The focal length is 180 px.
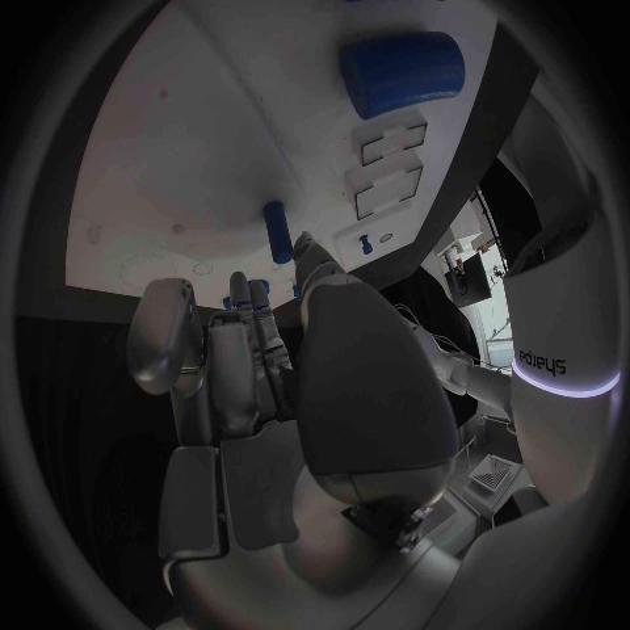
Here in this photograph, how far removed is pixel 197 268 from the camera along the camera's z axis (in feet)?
0.559

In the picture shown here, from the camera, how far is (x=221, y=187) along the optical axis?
0.301 feet

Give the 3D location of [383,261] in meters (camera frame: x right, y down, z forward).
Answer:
(0.179, -0.101, 0.401)

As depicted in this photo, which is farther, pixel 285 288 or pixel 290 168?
pixel 285 288

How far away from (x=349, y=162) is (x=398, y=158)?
0.040 metres

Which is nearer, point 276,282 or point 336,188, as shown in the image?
point 336,188

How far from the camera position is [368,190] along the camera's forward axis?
0.423 ft

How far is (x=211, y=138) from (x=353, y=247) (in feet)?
0.724

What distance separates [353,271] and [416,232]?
0.491ft

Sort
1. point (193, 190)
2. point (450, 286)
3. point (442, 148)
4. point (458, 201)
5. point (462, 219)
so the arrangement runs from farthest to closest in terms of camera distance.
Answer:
1. point (450, 286)
2. point (462, 219)
3. point (458, 201)
4. point (442, 148)
5. point (193, 190)

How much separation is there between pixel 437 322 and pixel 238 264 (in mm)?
1618

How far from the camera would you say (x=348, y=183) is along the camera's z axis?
0.133 m

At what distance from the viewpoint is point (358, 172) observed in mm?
122

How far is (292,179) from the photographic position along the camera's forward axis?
10.9 centimetres

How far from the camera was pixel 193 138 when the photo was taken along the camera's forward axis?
2.35 inches

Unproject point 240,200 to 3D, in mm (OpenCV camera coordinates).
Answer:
(-48, -63, 107)

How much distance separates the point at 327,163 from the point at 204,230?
10.3cm

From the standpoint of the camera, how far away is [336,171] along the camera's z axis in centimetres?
12.7

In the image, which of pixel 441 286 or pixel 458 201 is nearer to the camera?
pixel 458 201

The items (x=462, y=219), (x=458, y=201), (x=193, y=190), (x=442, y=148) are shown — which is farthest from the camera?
(x=462, y=219)

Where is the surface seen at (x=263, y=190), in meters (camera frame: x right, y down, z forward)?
(-0.033, -0.068, 0.109)

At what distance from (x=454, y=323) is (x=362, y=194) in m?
1.779

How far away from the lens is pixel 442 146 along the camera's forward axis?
0.374ft
